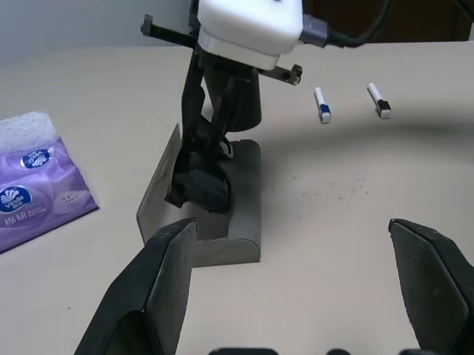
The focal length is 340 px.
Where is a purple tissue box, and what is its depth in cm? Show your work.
Location: (39, 191)
Edge pixels: (9, 151), (45, 233)
Size in pixels = sqrt((45 - 9)^2 + (233 - 151)^2) = 90 px
Actual size: about 7.8 cm
Depth = focal length * actual size / size in pixels = 340 * 7.8 / 90 = 29.5 cm
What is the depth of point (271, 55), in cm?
20.0
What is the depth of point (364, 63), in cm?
59.1
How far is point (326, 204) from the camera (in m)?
0.299
